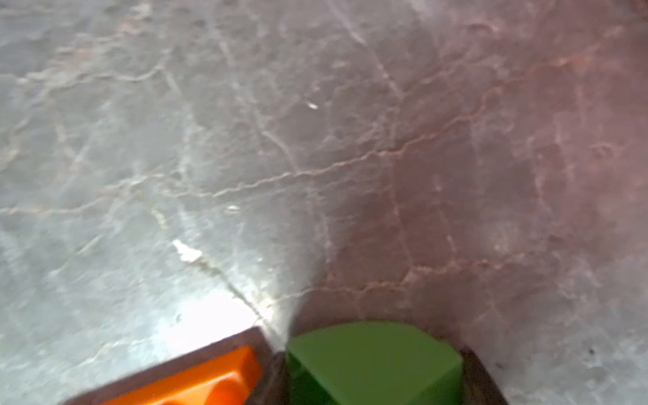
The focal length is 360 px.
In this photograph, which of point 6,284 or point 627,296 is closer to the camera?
point 627,296

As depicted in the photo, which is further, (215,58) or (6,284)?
(6,284)

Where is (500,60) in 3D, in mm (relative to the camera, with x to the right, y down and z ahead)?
(42, -31, 78)

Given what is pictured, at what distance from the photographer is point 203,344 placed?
0.107 metres

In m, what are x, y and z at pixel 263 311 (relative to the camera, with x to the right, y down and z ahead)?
(-0.015, 0.027, 0.102)

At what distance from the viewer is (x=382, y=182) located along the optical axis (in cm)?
8.9

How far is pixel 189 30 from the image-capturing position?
3.36 inches

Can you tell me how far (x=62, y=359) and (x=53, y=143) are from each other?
56mm

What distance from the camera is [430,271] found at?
93 millimetres

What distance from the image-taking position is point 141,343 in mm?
109

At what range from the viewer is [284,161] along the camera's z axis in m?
0.090

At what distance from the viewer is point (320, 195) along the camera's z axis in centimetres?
9.2

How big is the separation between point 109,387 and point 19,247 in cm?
4.3

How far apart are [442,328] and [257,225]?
2.17 inches

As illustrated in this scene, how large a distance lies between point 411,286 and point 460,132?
0.130ft

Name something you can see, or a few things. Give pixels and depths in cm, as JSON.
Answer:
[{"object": "green lego", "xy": [377, 379], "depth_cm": 8.1}]

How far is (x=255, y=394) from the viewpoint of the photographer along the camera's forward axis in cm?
8.4
